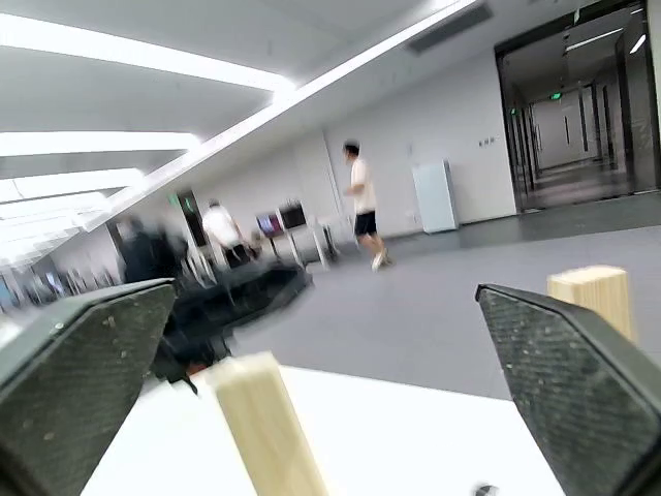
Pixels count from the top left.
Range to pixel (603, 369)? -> Along the camera's viewing axis, pixel (603, 369) is 0.060 meters out.
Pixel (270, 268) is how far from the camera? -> From where the picture was taken, pixel (270, 268) is about 0.222 meters away.
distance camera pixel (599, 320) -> Relative to the camera, pixel (599, 320) sits at a depth of 0.068 meters.
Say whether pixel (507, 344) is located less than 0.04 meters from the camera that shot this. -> nope
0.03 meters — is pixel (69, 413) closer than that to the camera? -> nope
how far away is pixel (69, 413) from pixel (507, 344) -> The actual distance between pixel (507, 344) and pixel (69, 413) is close to 0.107 meters.
